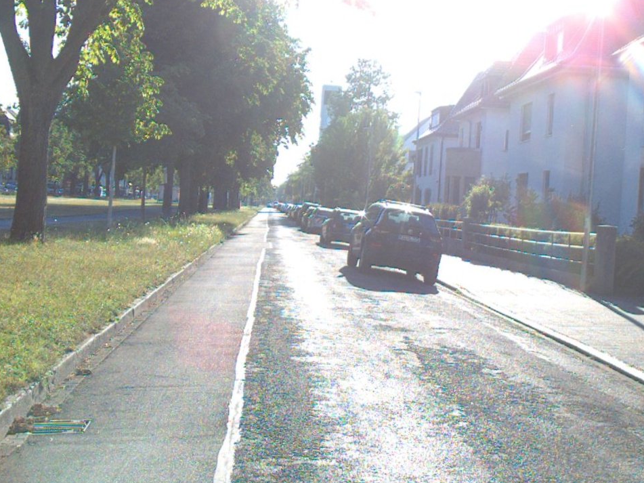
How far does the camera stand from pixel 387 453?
7304mm

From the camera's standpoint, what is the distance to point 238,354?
37.9 ft

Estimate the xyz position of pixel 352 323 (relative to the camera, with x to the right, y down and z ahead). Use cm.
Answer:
(42, 107, 1504)

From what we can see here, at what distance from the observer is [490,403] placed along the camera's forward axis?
370 inches

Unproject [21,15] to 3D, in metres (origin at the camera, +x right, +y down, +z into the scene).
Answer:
(-6.74, -4.82, 24.12)

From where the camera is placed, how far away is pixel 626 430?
8.72 metres

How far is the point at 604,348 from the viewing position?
48.7 ft

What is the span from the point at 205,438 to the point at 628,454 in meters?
2.98

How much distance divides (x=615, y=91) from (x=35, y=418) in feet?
129

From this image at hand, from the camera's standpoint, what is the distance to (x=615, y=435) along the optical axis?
8358 millimetres

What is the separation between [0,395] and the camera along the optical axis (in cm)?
782

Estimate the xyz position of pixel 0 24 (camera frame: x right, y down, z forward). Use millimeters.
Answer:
(-6523, -4197, 21859)

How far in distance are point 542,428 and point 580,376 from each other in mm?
3574

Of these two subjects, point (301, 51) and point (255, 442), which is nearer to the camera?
point (255, 442)

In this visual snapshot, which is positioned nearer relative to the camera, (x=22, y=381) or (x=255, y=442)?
(x=255, y=442)

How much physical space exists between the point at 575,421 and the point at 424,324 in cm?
667

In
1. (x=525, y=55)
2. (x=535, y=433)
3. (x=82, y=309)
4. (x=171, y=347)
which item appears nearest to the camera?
(x=535, y=433)

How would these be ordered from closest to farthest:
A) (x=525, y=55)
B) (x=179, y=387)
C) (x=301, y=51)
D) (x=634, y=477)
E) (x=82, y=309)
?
(x=634, y=477) → (x=179, y=387) → (x=82, y=309) → (x=525, y=55) → (x=301, y=51)

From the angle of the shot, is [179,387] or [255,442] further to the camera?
[179,387]

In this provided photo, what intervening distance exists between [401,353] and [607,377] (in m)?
2.35

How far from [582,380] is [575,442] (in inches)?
136

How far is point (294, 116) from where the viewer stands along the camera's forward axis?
231ft

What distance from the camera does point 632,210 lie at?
120 feet
